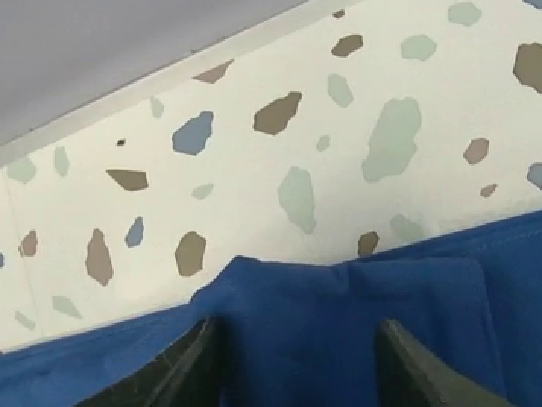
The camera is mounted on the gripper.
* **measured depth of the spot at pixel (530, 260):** 7 in
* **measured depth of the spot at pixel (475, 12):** 7 in
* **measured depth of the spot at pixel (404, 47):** 8 in
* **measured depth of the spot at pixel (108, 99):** 9 in
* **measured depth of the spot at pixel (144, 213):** 9 in
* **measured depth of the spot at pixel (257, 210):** 8 in
